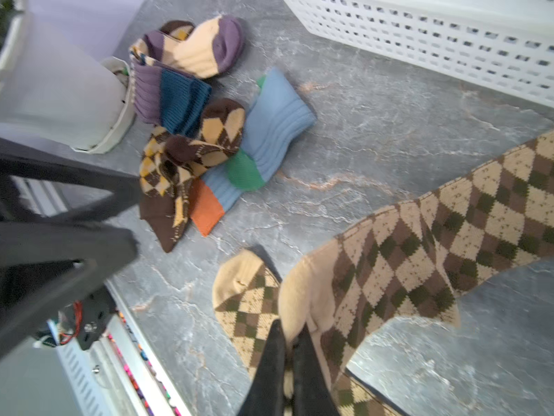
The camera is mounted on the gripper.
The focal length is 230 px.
In camera coordinates, point (134, 378) has a depth of 297 millimeters.
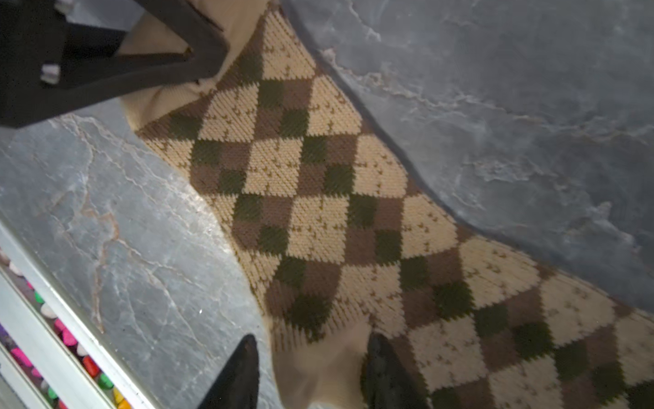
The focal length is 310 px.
In camera coordinates, point (442, 17) has a depth of 128 millimeters.
